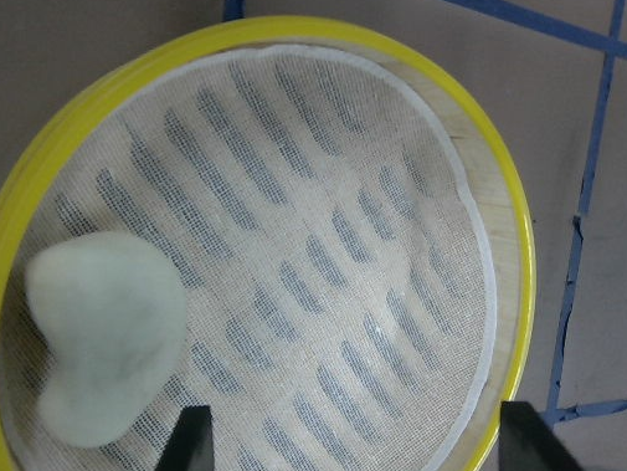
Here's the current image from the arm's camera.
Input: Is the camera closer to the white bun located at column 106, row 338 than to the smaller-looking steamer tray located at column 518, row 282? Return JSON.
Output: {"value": true}
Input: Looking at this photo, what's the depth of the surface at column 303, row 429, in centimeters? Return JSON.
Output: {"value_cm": 26.3}
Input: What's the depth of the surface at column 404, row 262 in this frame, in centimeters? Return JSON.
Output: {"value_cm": 27.3}
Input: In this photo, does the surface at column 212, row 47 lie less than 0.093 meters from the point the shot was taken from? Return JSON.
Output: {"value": false}
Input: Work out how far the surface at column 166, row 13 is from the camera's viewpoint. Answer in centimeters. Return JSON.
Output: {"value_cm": 22.2}
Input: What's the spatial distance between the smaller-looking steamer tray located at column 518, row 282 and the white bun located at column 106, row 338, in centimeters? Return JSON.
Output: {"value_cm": 17.9}
